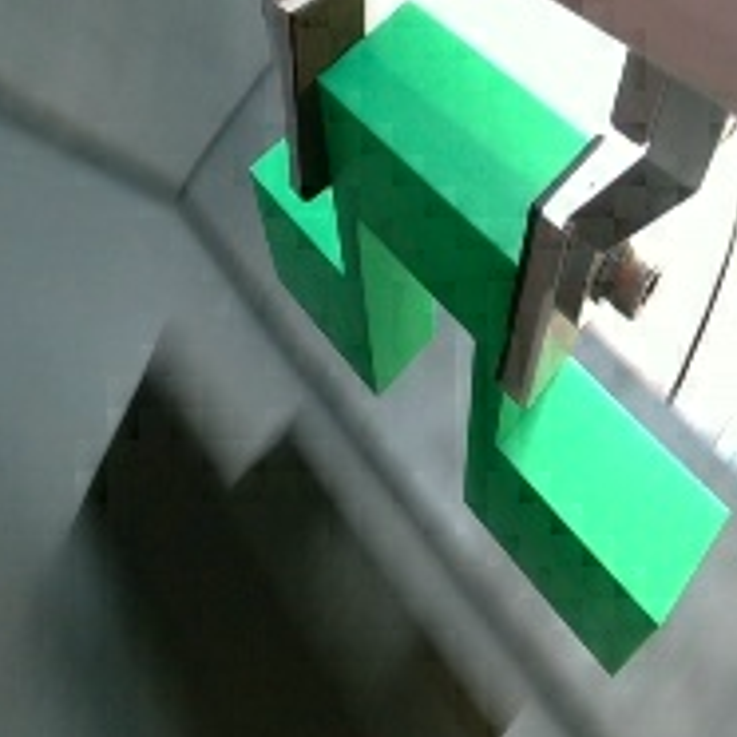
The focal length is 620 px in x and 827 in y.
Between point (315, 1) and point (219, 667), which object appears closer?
point (315, 1)

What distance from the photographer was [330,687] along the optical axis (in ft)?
0.48

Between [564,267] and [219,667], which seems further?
[219,667]

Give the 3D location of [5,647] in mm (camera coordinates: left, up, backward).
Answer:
(85, -50, -146)

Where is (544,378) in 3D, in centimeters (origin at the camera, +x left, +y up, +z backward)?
(-3.8, -0.2, -13.2)

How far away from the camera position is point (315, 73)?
5.74 inches

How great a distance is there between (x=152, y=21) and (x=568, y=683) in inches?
18.11

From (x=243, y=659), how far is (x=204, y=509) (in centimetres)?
3.2

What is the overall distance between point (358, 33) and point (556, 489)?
0.324 feet

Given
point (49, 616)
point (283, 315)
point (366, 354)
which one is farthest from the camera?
point (283, 315)

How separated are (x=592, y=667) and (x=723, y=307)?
30.0 centimetres

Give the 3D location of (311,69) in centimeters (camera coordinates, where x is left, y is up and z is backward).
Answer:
(1.3, 5.2, -14.5)

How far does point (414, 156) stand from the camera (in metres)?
0.14

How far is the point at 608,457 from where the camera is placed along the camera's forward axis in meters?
0.16

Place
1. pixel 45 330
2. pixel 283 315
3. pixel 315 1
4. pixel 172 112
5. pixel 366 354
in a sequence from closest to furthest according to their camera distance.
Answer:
pixel 315 1 < pixel 366 354 < pixel 45 330 < pixel 283 315 < pixel 172 112

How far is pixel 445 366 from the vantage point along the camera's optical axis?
1.460ft

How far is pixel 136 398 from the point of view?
185mm

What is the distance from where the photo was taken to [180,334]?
342 mm

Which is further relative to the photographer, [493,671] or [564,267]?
[493,671]

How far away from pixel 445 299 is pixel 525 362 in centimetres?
2.8

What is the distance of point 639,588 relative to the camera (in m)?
0.15

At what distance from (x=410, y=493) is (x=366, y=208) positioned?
26.0 centimetres

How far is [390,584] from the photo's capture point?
0.512ft
